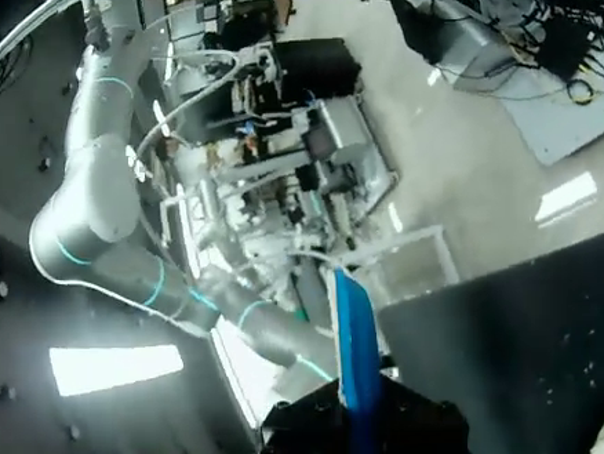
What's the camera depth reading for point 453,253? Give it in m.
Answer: Approx. 1.40 m.
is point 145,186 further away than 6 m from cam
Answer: No.
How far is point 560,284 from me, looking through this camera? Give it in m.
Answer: Approx. 0.17 m.
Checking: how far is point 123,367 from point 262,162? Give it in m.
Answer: Approx. 1.96 m.
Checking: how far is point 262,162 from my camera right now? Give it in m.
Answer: Approx. 2.08 m.
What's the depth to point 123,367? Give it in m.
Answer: Approx. 1.86 m.
